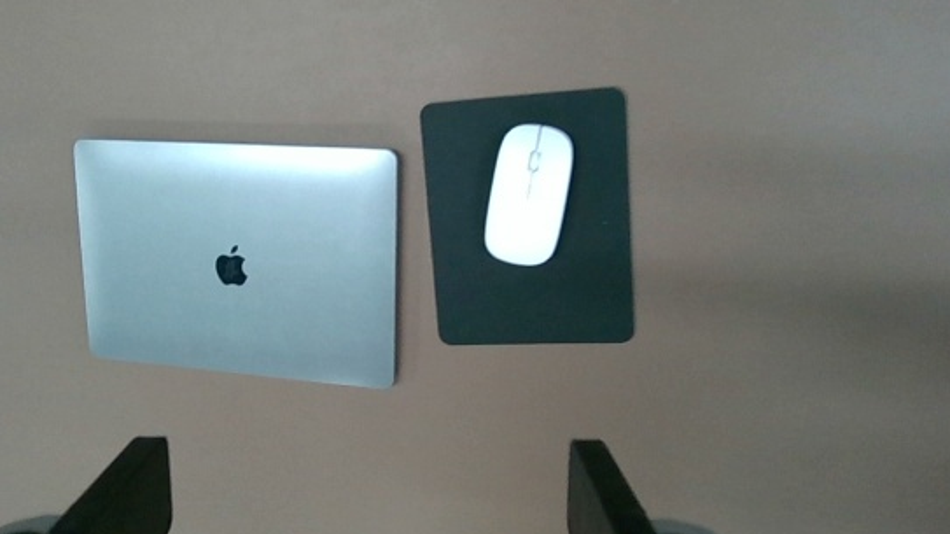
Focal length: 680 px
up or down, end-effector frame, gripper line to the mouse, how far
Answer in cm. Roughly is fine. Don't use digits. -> five centimetres up
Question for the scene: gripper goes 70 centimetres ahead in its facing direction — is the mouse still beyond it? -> no
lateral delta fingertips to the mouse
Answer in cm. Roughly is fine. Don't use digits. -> ten centimetres to the right
